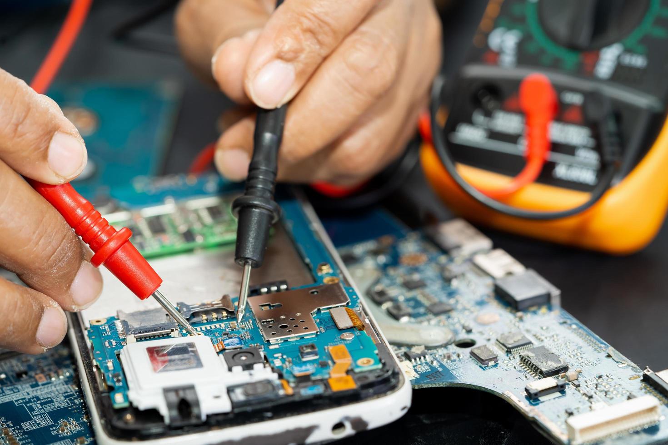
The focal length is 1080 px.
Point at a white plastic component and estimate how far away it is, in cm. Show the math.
Location: (190, 374)
Edges: (124, 370), (276, 378)
Apparent span = sqrt((276 - 124)^2 + (378 - 370)^2) = 152 px
Physical span: about 3.6 cm
Distance = focal length * physical span / apparent span = 1080 * 3.6 / 152 = 25.6 cm
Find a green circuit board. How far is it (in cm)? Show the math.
Location: (177, 225)
Edges: (109, 223), (235, 221)
Apparent span = sqrt((235 - 109)^2 + (223 - 221)^2) = 126 px
Physical span: about 3.8 cm
Distance = focal length * physical span / apparent span = 1080 * 3.8 / 126 = 32.6 cm
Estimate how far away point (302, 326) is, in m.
0.28
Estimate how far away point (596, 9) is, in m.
0.35
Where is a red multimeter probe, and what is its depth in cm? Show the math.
Location: (109, 245)
Edges: (31, 180), (196, 333)
Apparent span = sqrt((196 - 31)^2 + (333 - 180)^2) = 225 px
Physical span: about 5.6 cm
Distance = focal length * physical span / apparent span = 1080 * 5.6 / 225 = 26.9 cm
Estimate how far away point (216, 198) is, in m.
0.34
